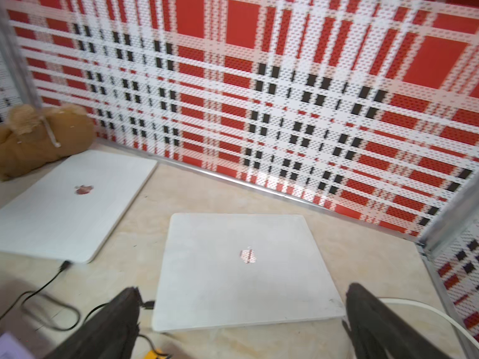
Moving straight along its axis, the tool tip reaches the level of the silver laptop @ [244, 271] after 22 centimeters.
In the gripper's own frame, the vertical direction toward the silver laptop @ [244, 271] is down.
